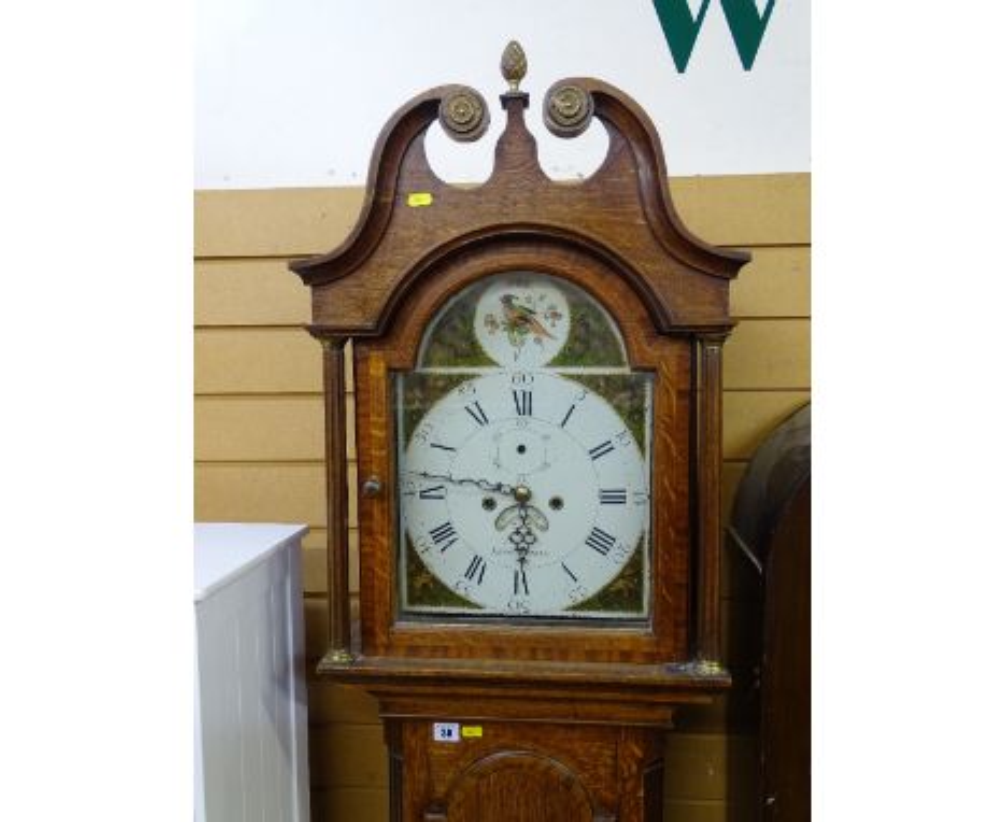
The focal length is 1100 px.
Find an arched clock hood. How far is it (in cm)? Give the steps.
Pixel: (532, 211)
Endpoints: (291, 263), (747, 254)
Apparent size = sqrt((747 - 291)**2 + (263 - 254)**2) = 456 px
Real size ~ 59.0 cm
Distance from the camera = focal length * real size / apparent size = 1100 * 59.0 / 456 = 142.3 cm
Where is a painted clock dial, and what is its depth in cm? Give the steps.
Pixel: (526, 459)
Endpoints: (517, 274), (530, 614)
Apparent size = sqrt((530 - 517)**2 + (614 - 274)**2) = 340 px
Real size ~ 45.8 cm
Distance from the camera = focal length * real size / apparent size = 1100 * 45.8 / 340 = 148.2 cm
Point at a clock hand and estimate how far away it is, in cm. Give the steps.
Pixel: (467, 480)
Endpoints: (414, 472), (513, 491)
Apparent size = sqrt((513 - 414)**2 + (491 - 472)**2) = 101 px
Real size ~ 13.6 cm
Distance from the camera = focal length * real size / apparent size = 1100 * 13.6 / 101 = 148.1 cm
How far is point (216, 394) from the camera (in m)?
1.901
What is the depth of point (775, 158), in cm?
179.7
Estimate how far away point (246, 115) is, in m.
1.869
